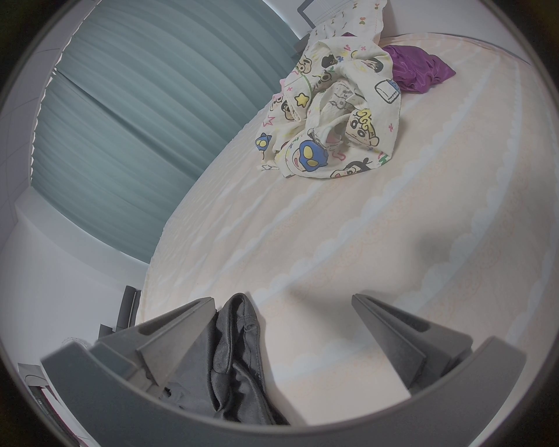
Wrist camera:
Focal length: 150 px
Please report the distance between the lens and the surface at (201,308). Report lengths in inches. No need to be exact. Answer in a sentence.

From where the picture was taken, the surface at (201,308) is about 3 inches away.

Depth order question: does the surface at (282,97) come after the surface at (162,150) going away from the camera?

nope

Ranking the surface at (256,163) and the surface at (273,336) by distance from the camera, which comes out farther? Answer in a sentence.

Comparing how far the surface at (256,163) and the surface at (273,336) are from the camera, the farther is the surface at (256,163).

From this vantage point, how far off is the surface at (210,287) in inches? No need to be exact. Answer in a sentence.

The camera sees the surface at (210,287) at a depth of 9 inches.

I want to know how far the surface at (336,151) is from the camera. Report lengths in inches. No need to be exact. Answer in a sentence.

Judging by eye, the surface at (336,151) is 6 inches from the camera.

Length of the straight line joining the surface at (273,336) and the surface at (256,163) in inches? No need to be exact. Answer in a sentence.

In the real scene, the surface at (273,336) and the surface at (256,163) are separated by 13 inches, point to point.

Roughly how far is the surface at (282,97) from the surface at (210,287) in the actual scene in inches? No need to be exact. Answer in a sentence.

In the real scene, the surface at (282,97) and the surface at (210,287) are separated by 14 inches, point to point.

